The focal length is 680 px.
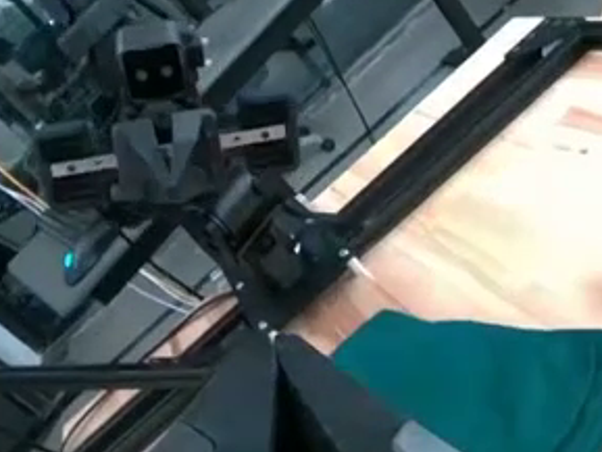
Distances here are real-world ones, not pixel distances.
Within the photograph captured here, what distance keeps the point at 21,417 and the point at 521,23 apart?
315.8 centimetres

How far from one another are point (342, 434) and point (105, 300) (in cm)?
107.4

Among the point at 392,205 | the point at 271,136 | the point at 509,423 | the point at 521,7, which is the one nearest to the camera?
the point at 509,423

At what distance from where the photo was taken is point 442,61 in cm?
332.9

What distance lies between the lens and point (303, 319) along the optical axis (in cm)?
67.8

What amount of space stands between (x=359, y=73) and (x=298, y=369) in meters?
3.920

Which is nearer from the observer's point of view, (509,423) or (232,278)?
(509,423)

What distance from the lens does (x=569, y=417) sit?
1.312 ft

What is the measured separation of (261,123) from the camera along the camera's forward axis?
483 millimetres

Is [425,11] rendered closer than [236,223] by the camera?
No

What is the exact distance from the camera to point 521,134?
675mm

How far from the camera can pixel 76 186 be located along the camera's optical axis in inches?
18.55

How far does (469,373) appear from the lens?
470 mm

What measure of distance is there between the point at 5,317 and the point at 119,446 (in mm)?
3289

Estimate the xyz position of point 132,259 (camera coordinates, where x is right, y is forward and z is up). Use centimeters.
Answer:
(-27.8, 108.3, -5.5)

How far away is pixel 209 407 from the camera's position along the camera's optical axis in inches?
3.03

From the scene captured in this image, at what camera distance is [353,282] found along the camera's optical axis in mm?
673

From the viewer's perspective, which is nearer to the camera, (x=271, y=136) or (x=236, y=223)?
(x=271, y=136)

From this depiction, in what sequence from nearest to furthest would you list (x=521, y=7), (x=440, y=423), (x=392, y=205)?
1. (x=440, y=423)
2. (x=392, y=205)
3. (x=521, y=7)

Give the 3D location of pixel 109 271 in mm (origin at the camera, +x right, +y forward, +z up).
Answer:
(-307, 1050, -73)

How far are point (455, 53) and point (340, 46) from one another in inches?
33.33

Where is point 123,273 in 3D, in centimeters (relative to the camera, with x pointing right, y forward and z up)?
(-29.2, 108.2, -7.9)

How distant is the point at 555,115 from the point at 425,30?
3.277m
